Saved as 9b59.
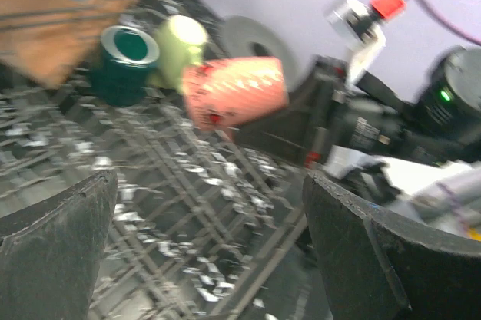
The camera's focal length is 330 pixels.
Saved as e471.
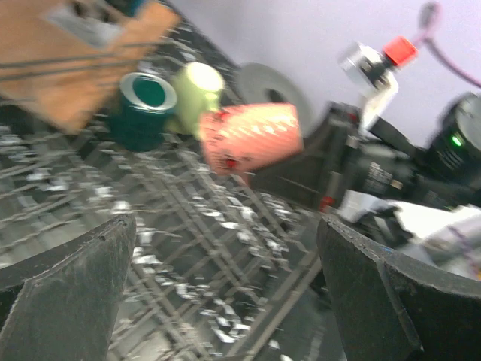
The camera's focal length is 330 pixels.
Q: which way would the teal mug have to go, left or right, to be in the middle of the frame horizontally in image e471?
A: Right
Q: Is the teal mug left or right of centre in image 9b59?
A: Left
